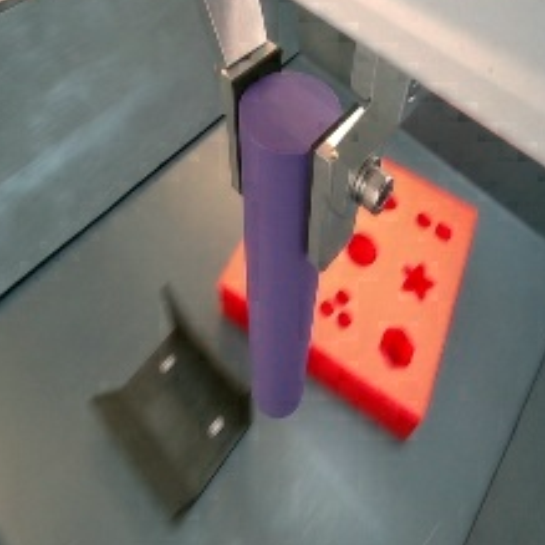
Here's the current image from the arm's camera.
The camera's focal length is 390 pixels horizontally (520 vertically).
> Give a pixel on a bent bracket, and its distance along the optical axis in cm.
(180, 419), 39.8 cm
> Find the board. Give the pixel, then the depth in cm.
(381, 312), 41.2 cm
